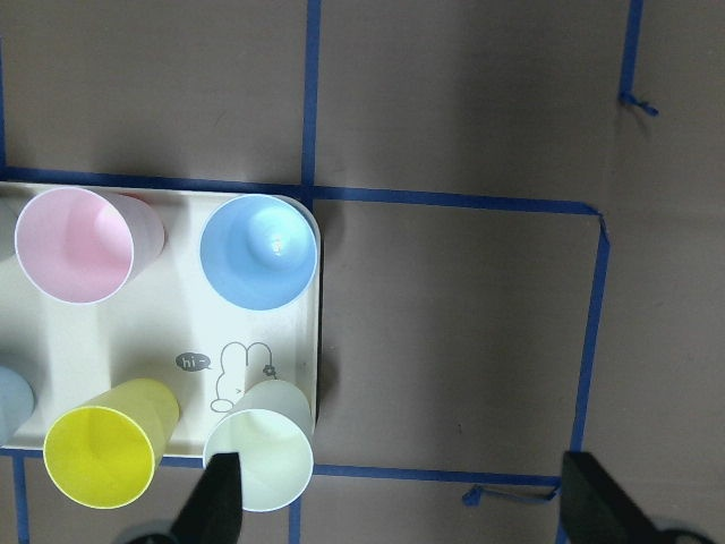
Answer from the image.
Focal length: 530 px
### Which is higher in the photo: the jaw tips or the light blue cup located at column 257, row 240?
The light blue cup located at column 257, row 240 is higher in the photo.

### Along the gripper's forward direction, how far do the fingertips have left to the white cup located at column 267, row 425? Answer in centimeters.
Close to 27.6 cm.

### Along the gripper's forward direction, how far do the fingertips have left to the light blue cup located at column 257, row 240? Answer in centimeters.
Close to 26.5 cm.

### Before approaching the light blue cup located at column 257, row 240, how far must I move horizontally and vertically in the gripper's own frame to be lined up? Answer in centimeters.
It's 10.0 cm left and 5.4 cm up.

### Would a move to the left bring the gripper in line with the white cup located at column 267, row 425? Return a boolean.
True

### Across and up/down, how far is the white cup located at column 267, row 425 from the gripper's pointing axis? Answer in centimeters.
Go 9.8 cm left and 10.3 cm down.

